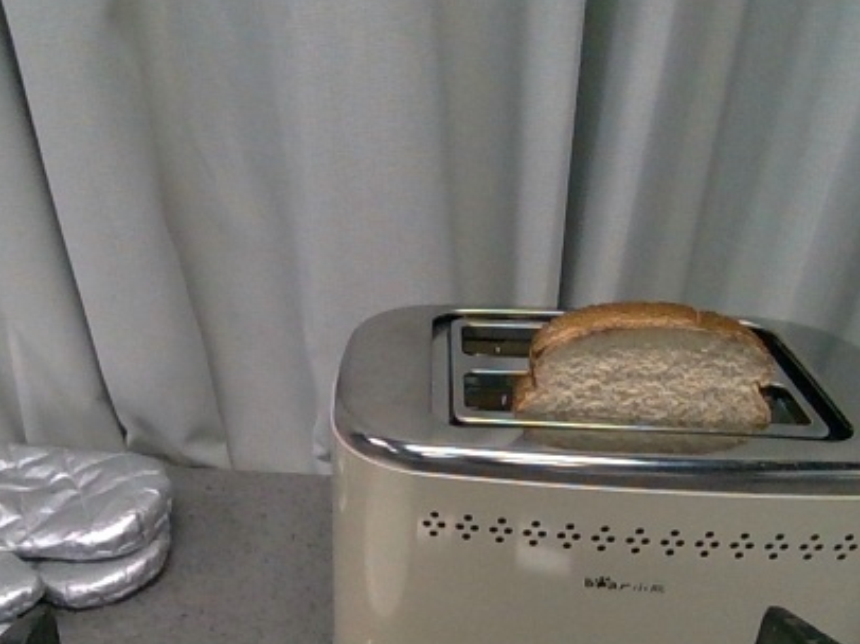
To fit around the bread at (632, 365), the fingers should spread 4.8cm.
Judging from the image, the bread at (632, 365) is about 9.4cm long.
The photo places the toaster at (558, 587) at a depth of 34.7cm.
